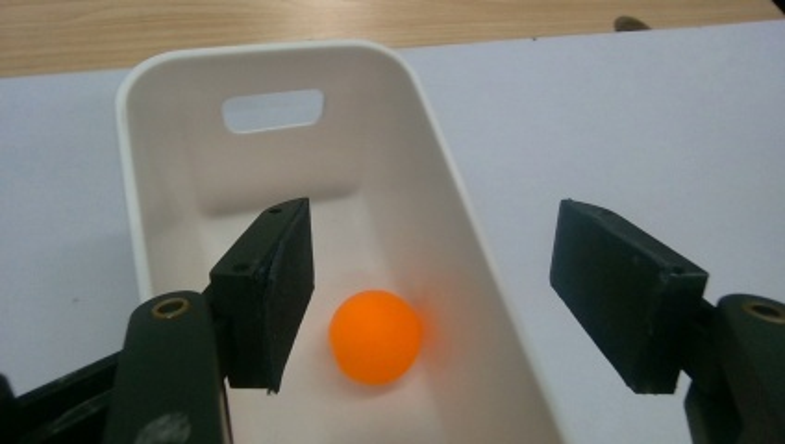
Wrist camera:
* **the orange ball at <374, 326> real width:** 4.2 centimetres
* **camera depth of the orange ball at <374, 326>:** 18.0 centimetres
